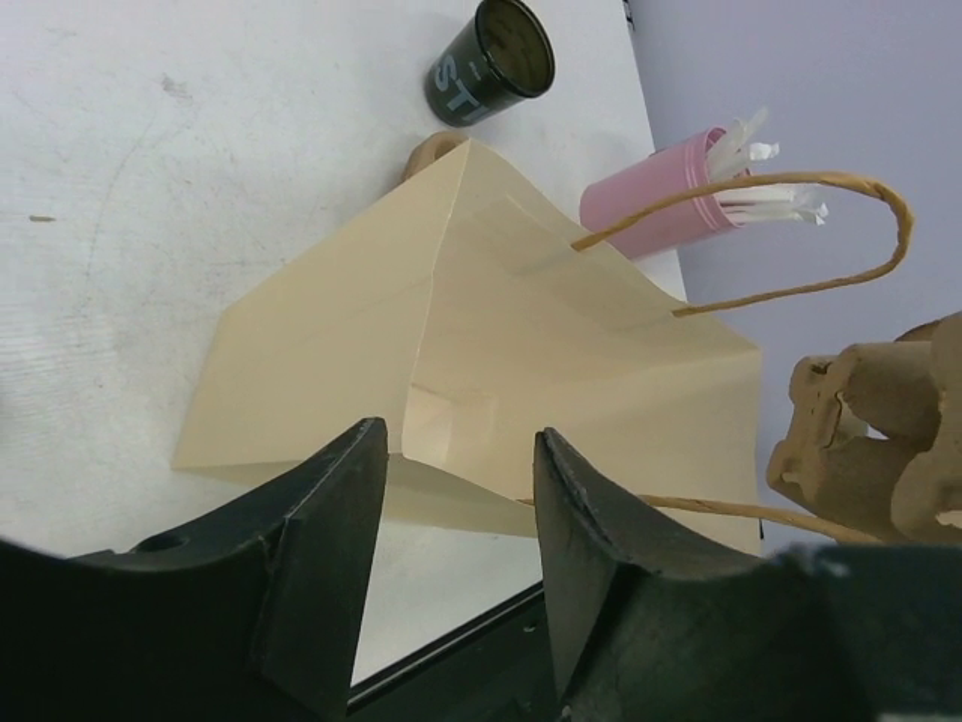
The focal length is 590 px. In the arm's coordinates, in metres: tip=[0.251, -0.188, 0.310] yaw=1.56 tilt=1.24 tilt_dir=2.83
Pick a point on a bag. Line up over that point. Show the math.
Bag: at (559, 339)
Where the gripper would land: (164, 478)
Offset right in the picture ≈ 0.172 m
Offset up in the picture ≈ 0.087 m
Picture right, in the arm's axes = (cos(yaw), sin(yaw)) = (cos(1.56), sin(1.56)) = (0.011, 1.000)
Picture up, in the arm's axes = (-sin(yaw), cos(yaw)) = (-1.000, 0.011)
Move = offset right × picture right + offset up × picture up = 0.172 × (0.011, 1.000) + 0.087 × (-1.000, 0.011) = (-0.085, 0.173) m
Goal = tip + move = (0.251, -0.188) + (-0.085, 0.173) = (0.166, -0.015) m
Length of the move = √((-0.085)² + 0.173²) = 0.193 m
Lined up before moving (within 0.02 m)? 0.193 ≥ 0.02, so no
